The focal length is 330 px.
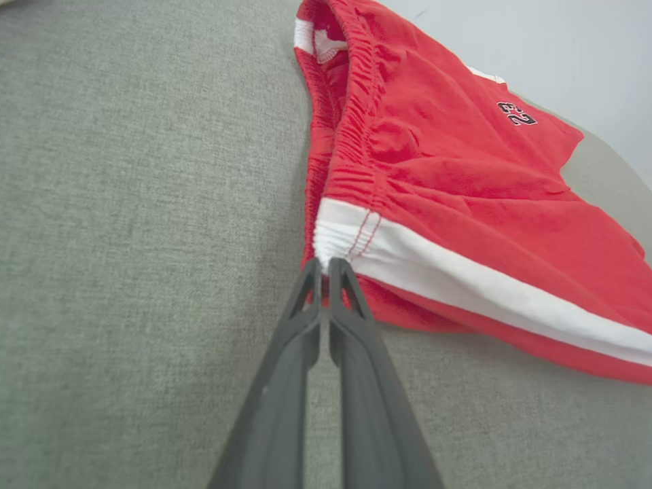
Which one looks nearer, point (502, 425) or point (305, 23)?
point (502, 425)

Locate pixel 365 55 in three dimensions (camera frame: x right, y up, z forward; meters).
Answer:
(0.021, 0.102, 0.175)

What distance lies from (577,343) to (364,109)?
0.140 meters

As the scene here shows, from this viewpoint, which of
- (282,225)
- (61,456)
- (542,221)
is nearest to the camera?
(61,456)

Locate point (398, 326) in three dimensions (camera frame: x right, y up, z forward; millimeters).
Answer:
(31, -35, 144)

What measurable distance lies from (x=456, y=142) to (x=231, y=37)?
0.154m

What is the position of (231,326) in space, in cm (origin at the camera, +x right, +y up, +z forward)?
(-3.3, -2.8, 11.5)

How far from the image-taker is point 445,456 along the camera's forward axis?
134 millimetres

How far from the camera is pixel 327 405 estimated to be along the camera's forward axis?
4.70 inches

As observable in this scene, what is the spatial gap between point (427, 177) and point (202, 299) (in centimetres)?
12.7

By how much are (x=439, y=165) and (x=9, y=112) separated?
7.45 inches

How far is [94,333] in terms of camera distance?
3.85 inches

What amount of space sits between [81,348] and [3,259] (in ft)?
0.119

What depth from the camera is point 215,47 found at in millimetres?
178

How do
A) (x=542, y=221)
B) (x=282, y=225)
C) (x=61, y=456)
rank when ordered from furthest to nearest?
(x=542, y=221) > (x=282, y=225) > (x=61, y=456)

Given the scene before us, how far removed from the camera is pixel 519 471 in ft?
0.488

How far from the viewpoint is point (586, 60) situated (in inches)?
24.29

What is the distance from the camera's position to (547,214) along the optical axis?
0.212 metres

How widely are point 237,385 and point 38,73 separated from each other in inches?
5.68

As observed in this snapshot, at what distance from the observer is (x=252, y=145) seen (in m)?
0.152

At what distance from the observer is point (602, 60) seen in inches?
24.42

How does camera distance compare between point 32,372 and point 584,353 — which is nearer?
point 32,372

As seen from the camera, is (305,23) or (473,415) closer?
(473,415)
